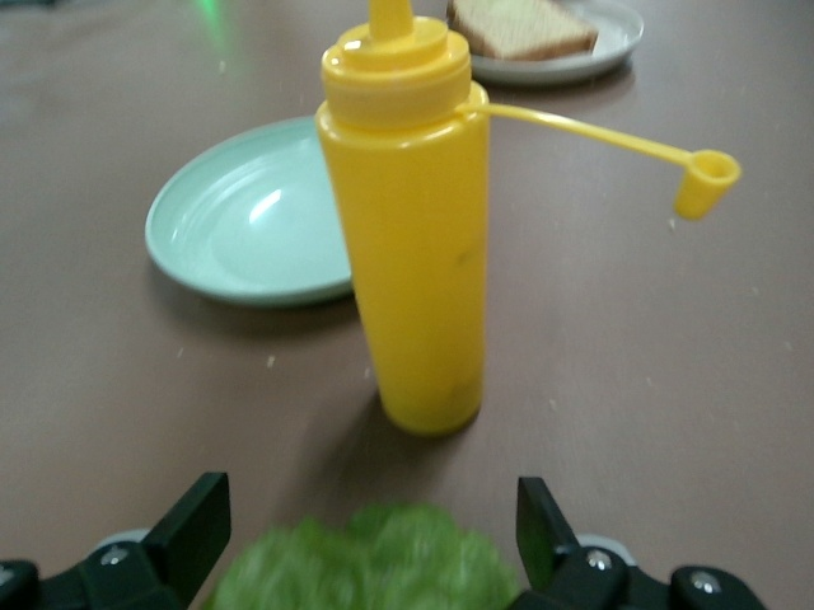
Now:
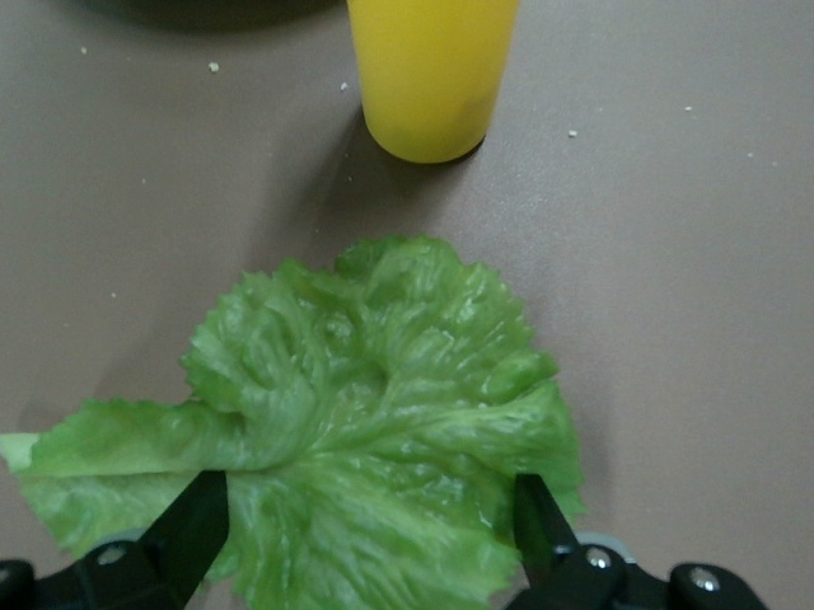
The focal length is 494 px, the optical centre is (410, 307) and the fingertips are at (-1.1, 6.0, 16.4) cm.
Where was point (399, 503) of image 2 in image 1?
out of view
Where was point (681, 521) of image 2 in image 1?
out of view
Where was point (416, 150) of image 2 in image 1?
[420, 423]
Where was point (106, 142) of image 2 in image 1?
[179, 419]
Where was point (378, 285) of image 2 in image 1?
[381, 546]
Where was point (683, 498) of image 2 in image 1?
out of view
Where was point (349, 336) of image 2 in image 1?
[351, 593]
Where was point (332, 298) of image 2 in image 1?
[340, 556]
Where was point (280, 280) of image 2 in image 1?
[298, 536]
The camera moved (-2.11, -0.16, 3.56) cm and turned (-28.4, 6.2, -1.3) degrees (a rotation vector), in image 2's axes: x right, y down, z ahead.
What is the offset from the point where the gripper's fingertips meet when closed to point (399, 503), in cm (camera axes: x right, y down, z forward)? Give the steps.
In image 1: out of view, so can't triangulate
Depth ≈ 13.0 cm
Right of the camera = (x - centre x) * depth / focal length = (399 - 410) * 13.0 / 494 = -0.3 cm
Down from the camera = (y - centre y) * depth / focal length = (503 - 307) * 13.0 / 494 = 5.2 cm
Offset = (right, down, depth) - fingertips = (-0.3, 5.2, 13.0) - (-1.1, 6.0, 16.4) = (0.8, -0.8, -3.4) cm
Would closing now pinch that exact spot? maybe
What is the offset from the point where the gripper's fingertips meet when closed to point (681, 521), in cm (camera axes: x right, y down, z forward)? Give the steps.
In image 1: out of view, so can't triangulate
Depth ≈ 14.8 cm
Right of the camera = (x - centre x) * depth / focal length = (681 - 410) * 14.8 / 494 = 8.1 cm
Down from the camera = (y - centre y) * depth / focal length = (521 - 307) * 14.8 / 494 = 6.4 cm
Offset = (right, down, depth) - fingertips = (8.1, 6.4, 14.8) - (-1.1, 6.0, 16.4) = (9.2, 0.4, -1.6) cm
Would closing now pinch that exact spot? no
